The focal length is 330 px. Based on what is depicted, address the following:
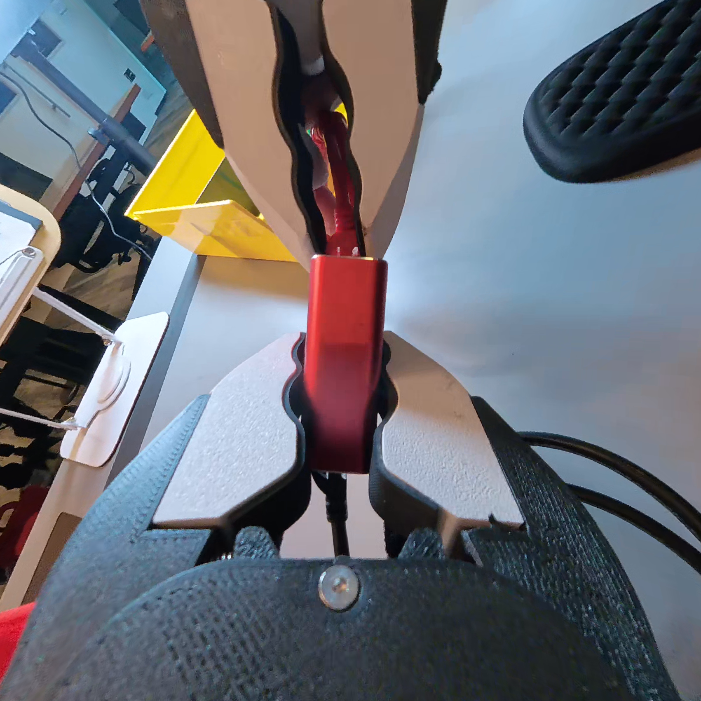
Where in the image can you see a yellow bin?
[202,226]

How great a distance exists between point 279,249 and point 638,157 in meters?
0.29

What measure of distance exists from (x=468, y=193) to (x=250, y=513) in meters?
0.30

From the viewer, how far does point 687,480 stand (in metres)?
0.15

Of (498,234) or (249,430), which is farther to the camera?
(498,234)

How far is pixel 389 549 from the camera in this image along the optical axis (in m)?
0.20

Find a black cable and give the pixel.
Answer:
[336, 516]

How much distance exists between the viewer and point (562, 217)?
0.771 feet

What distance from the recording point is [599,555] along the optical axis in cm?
5.8

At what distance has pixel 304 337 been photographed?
122 millimetres

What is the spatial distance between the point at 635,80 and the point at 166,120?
19.393 ft

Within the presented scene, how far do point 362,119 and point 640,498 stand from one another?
0.20 meters

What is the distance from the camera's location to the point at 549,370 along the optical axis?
0.20m

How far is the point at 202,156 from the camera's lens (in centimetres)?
51.0

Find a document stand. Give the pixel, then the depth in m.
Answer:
[108,388], 0.461 m

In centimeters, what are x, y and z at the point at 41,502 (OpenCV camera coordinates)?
(-141.5, 69.2, 144.3)

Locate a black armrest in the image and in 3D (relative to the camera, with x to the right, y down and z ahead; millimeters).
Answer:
(639, 80), at (186, -175, 227)

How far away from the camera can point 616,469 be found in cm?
15.9

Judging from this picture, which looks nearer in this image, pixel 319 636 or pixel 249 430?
pixel 319 636

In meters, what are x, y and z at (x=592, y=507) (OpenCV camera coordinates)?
(0.116, 0.076, 0.162)

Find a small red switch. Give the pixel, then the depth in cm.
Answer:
(345, 350), 9.6 cm

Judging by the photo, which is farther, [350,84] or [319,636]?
[350,84]
